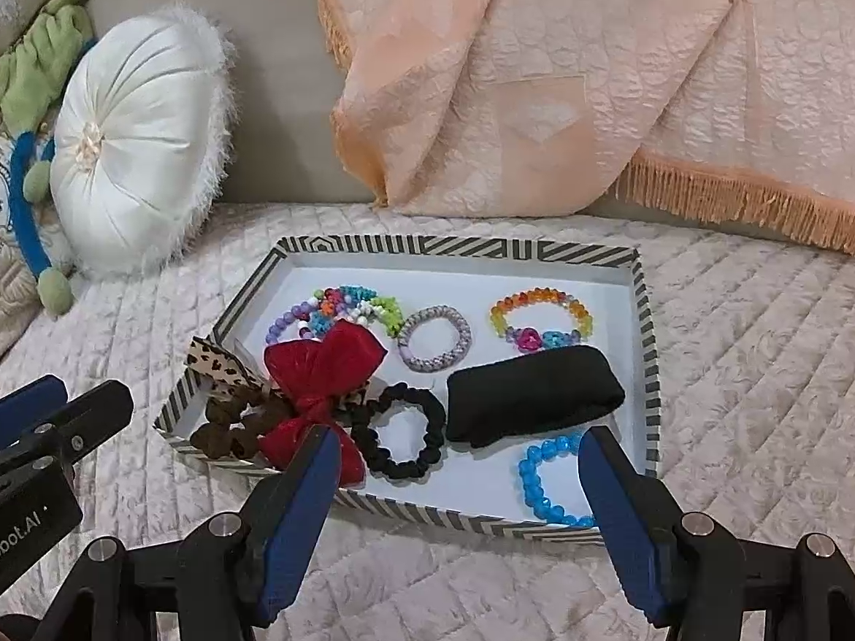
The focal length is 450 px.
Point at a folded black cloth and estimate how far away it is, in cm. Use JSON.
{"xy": [534, 393], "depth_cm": 26.2}
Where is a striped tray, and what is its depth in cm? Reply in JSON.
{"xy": [643, 328], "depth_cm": 29.5}
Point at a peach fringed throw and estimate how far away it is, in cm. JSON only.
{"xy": [596, 58], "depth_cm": 33.3}
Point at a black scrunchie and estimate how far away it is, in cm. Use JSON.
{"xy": [402, 434], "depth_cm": 28.7}
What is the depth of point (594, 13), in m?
0.321
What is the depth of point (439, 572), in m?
0.219
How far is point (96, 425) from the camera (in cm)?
11.7
